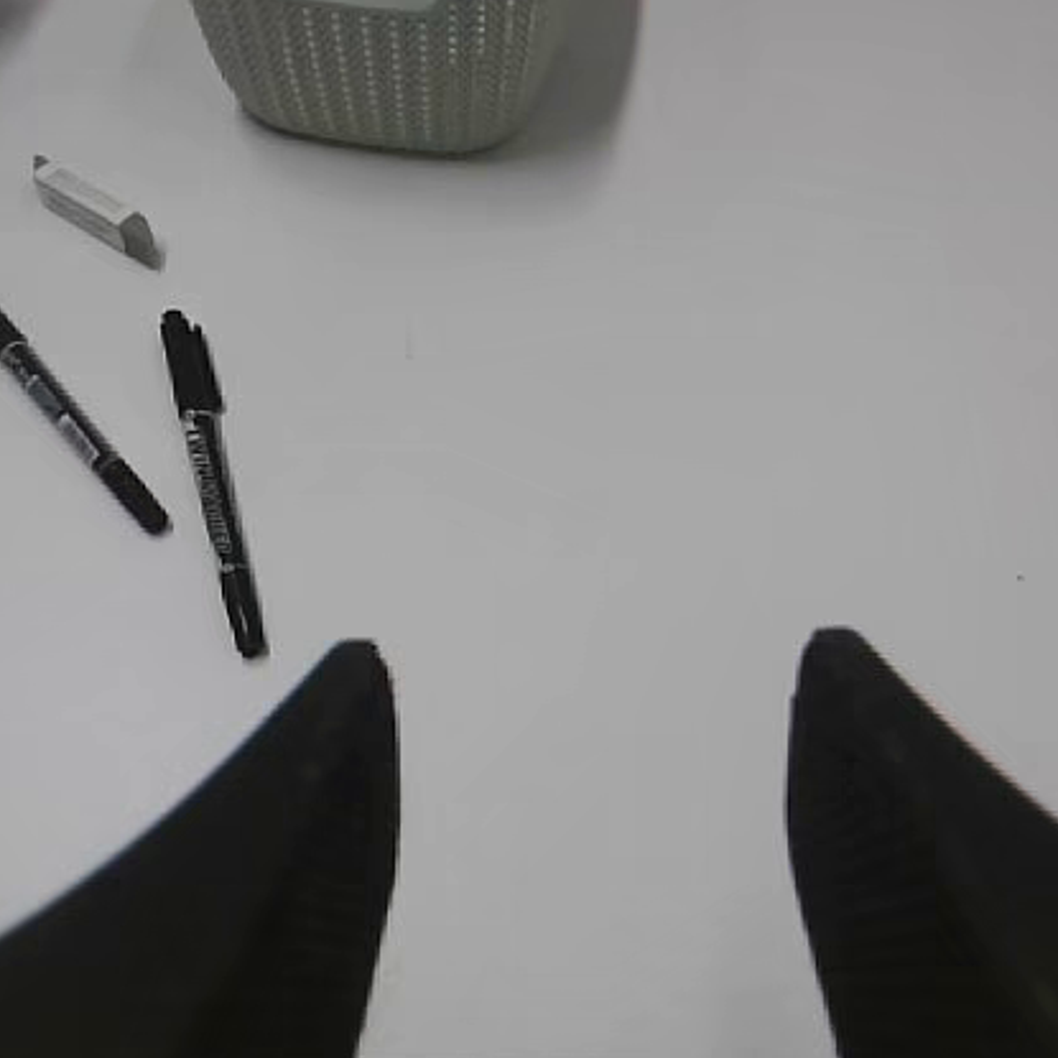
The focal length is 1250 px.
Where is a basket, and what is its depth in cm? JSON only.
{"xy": [381, 26], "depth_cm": 44.9}
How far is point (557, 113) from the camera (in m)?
0.53
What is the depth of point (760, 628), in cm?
38.7
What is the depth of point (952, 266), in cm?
49.2
